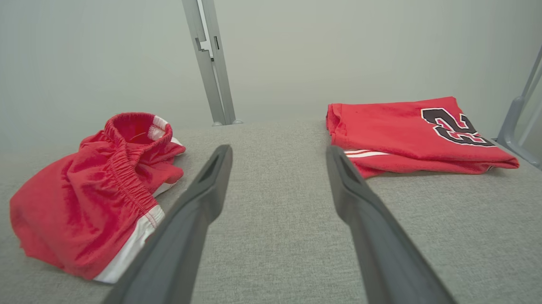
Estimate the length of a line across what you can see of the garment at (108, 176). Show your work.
Physical size ≈ 18.8 cm
Endpoints: (48, 263), (153, 114)
Size in pixels = √((153 - 48)² + (263 - 114)²) = 182 px
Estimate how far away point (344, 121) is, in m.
0.374
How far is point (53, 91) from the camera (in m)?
0.718
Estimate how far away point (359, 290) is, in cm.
18.4
